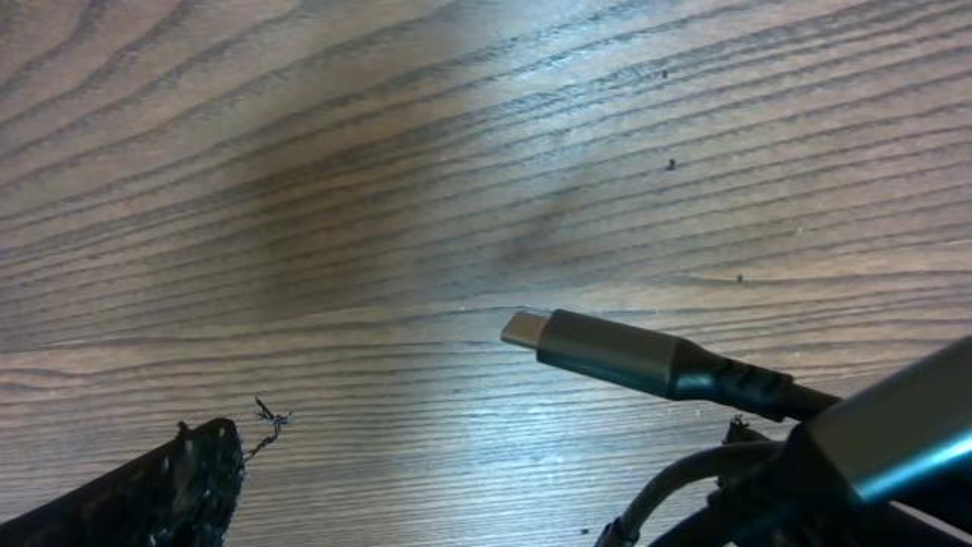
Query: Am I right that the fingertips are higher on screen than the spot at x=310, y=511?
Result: yes
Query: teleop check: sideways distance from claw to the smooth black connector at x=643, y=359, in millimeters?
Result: 36 mm right
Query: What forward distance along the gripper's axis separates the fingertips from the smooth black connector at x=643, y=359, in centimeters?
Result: approximately 2.0 cm
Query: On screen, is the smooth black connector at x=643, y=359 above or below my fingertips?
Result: above
